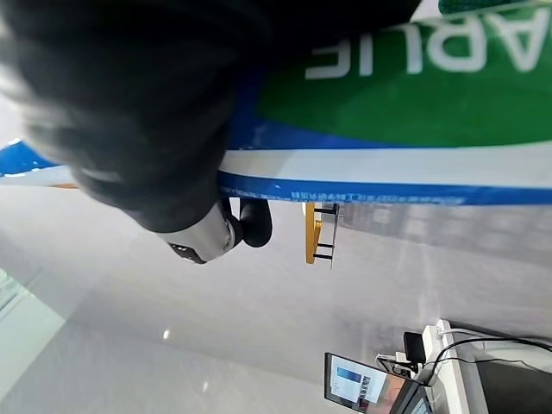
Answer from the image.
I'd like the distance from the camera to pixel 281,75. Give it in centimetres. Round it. Roughly 8 cm.
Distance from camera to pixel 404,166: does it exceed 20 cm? No
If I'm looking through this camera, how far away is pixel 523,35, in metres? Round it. I'd estimate 0.07 m.
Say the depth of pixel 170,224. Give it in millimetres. Looks like 91 mm.
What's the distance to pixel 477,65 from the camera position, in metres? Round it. Pixel 477,65 sits about 0.07 m away.
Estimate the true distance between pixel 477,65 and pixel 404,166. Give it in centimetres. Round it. Roughly 3 cm.
